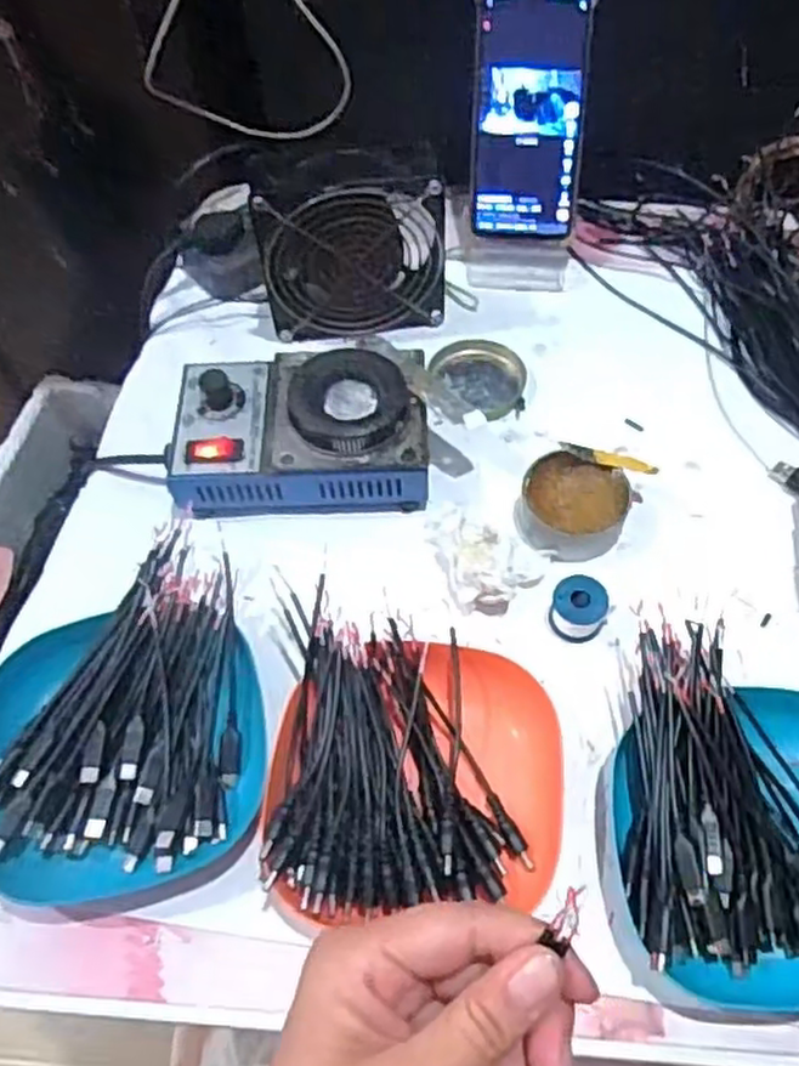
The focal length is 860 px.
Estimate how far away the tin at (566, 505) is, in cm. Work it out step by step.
Edges: (516, 505), (632, 505)
Real span ≈ 7.0 cm
Span in the image = 632 − 516 = 116 px
Depth = focal length × real span ÷ span in the image = 860 × 7.0 ÷ 116 = 51.9 cm
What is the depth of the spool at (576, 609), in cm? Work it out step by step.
Edges: (579, 574), (579, 643)
Real span ≈ 3.9 cm
Span in the image = 643 − 574 = 69 px
Depth = focal length × real span ÷ span in the image = 860 × 3.9 ÷ 69 = 48.6 cm
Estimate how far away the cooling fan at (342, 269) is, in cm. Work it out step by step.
Edges: (261, 259), (444, 259)
Real span ≈ 12.2 cm
Span in the image = 444 − 261 = 183 px
Depth = focal length × real span ÷ span in the image = 860 × 12.2 ÷ 183 = 57.3 cm
